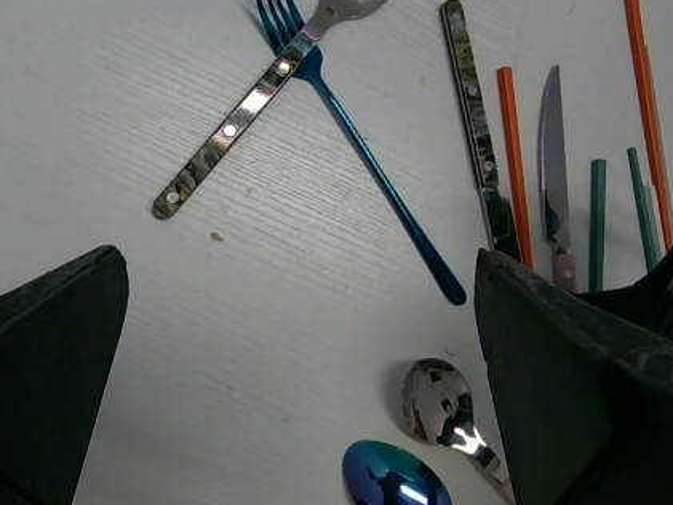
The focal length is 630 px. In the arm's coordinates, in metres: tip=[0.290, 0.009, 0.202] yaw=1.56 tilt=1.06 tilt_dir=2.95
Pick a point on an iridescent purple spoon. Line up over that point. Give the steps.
Iridescent purple spoon: pixel (398, 496)
Going straight down, the gripper lands at: (202, 273)
Gap right in the picture ≈ 0.105 m
Gap up in the picture ≈ -0.118 m
Picture right, in the arm's axes = (cos(yaw), sin(yaw)) = (cos(1.56), sin(1.56)) = (0.011, 1.000)
Picture up, in the arm's axes = (-sin(yaw), cos(yaw)) = (-1.000, 0.011)
Move = gap right × picture right + gap up × picture up = 0.105 × (0.011, 1.000) + (-0.118) × (-1.000, 0.011) = (0.119, 0.104) m
Goal = tip + move = (0.290, 0.009) + (0.119, 0.104) = (0.409, 0.113) m
Distance to move = √(0.119² + 0.104²) = 0.158 m
Lined up before the move (within 0.02 m)? 0.158 ≥ 0.02, so no
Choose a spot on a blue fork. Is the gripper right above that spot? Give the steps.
Blue fork: pixel (280, 18)
Going straight down, the gripper lands at: (202, 273)
Gap right in the picture ≈ 0.037 m
Gap up in the picture ≈ 0.142 m
Picture right, in the arm's axes = (cos(yaw), sin(yaw)) = (cos(1.56), sin(1.56)) = (0.011, 1.000)
Picture up, in the arm's axes = (-sin(yaw), cos(yaw)) = (-1.000, 0.011)
Move = gap right × picture right + gap up × picture up = 0.037 × (0.011, 1.000) + 0.142 × (-1.000, 0.011) = (-0.142, 0.039) m
Goal = tip + move = (0.290, 0.009) + (-0.142, 0.039) = (0.148, 0.048) m
Distance to move = √((-0.142)² + 0.039²) = 0.147 m
Lined up (within 0.02 m)? 0.147 ≥ 0.02, so no
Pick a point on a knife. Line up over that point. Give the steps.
Knife: pixel (497, 213)
Going straight down, the gripper lands at: (202, 273)
Gap right in the picture ≈ 0.173 m
Gap up in the picture ≈ 0.037 m
Picture right, in the arm's axes = (cos(yaw), sin(yaw)) = (cos(1.56), sin(1.56)) = (0.011, 1.000)
Picture up, in the arm's axes = (-sin(yaw), cos(yaw)) = (-1.000, 0.011)
Move = gap right × picture right + gap up × picture up = 0.173 × (0.011, 1.000) + 0.037 × (-1.000, 0.011) = (-0.035, 0.173) m
Goal = tip + move = (0.290, 0.009) + (-0.035, 0.173) = (0.255, 0.182) m
Distance to move = √((-0.035)² + 0.173²) = 0.177 m
Lined up before the move (within 0.02 m)? 0.177 ≥ 0.02, so no
